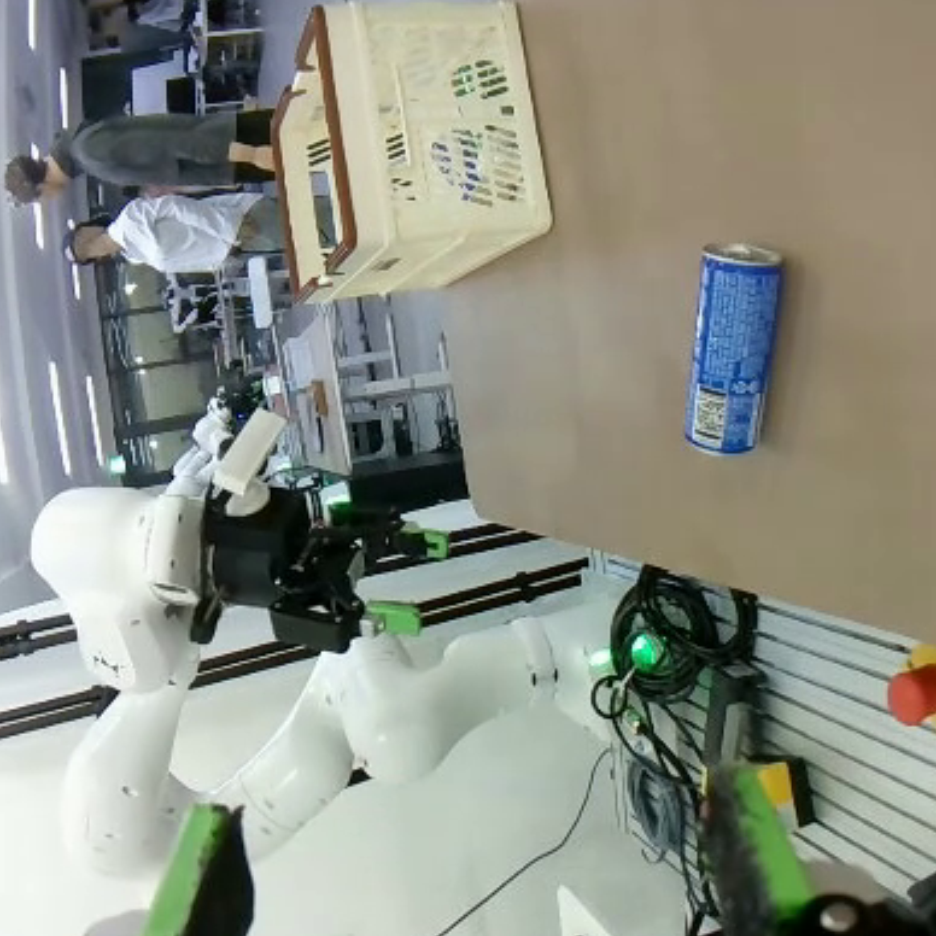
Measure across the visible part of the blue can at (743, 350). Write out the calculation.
Actual span ≈ 4.9 cm
Edge pixels: (695, 345), (770, 353)
Span in pixels = √((770 − 695)² + (353 − 345)²) = 75 px
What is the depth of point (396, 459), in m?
3.590
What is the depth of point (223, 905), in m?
0.121
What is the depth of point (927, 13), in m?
0.343
